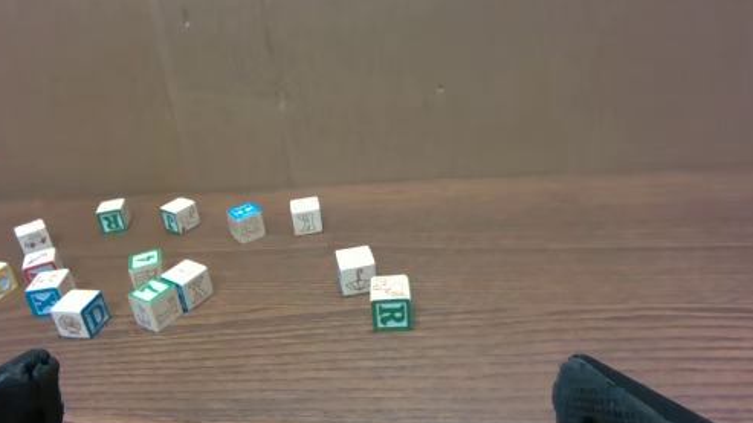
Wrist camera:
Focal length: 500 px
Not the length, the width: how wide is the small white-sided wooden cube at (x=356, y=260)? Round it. I'd say 3 cm.
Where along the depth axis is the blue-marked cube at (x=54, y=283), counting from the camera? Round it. Close to 45 cm.
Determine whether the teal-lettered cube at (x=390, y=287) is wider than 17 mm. yes
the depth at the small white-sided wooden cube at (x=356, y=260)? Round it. The small white-sided wooden cube at (x=356, y=260) sits about 42 cm away.
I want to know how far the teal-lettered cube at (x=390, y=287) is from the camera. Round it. I'd estimate 38 cm.
